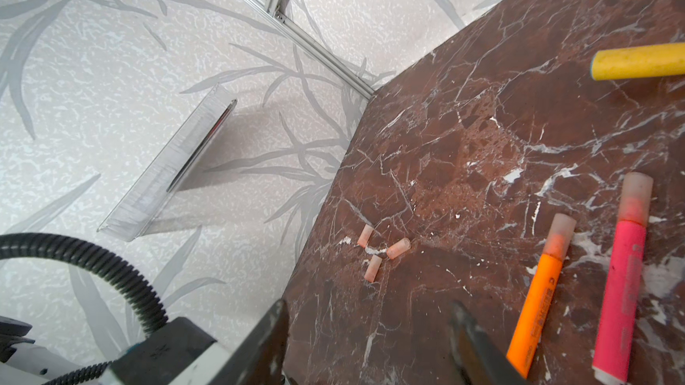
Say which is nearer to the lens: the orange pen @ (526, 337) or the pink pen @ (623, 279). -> pink pen
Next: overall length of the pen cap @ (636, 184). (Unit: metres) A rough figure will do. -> 0.04
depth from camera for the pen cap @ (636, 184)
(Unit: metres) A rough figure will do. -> 0.19
